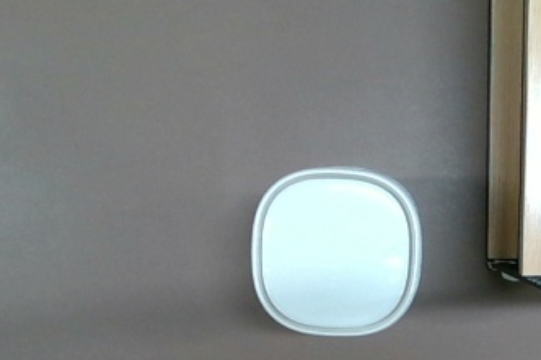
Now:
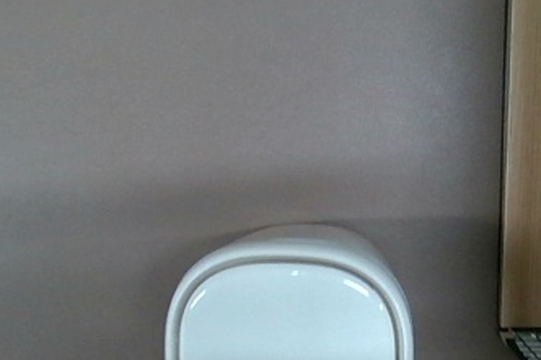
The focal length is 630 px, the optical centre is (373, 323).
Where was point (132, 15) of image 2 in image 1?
[227, 32]
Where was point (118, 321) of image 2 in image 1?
[202, 254]
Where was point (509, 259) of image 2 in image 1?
[493, 206]
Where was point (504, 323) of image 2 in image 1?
[491, 255]
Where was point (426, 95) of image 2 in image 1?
[432, 88]
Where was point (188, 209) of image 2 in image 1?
[258, 169]
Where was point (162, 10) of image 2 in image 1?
[247, 29]
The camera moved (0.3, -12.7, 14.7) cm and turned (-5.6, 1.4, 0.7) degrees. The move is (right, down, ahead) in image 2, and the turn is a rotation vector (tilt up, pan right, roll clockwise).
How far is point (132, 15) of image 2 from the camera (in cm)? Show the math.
Same point in image 1: (227, 32)
Lens distortion: small
With the camera's turn undone = (227, 32) rotated by (5.6, -1.4, -0.7) degrees = (198, -47)
Parallax in x = 198 - 132 = 66 px
Pixels from centre = 198 - 373 = -175 px
Depth = (focal length * move right - pixels from centre * move ahead) / parallax = (630 * 0.3 - (-175) * 14.7) / 66 = (189 - (-2572.5)) / 66 = 2761.5 / 66 = 41.8 cm
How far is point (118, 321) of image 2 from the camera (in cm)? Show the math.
Same point in image 1: (202, 254)
Lens distortion: small
With the camera's turn undone = (202, 254) rotated by (5.6, -1.4, -0.7) degrees = (181, 192)
Parallax in y = 192 - 321 = -129 px
Pixels from centre = 192 - 323 = -131 px
Depth = (focal length * move down - pixels from centre * move ahead) / parallax = (630 * (-12.7) - (-131) * 14.7) / (-129) = (-8001 - (-1925.7)) / (-129) = -6075.3 / (-129) = 47.1 cm
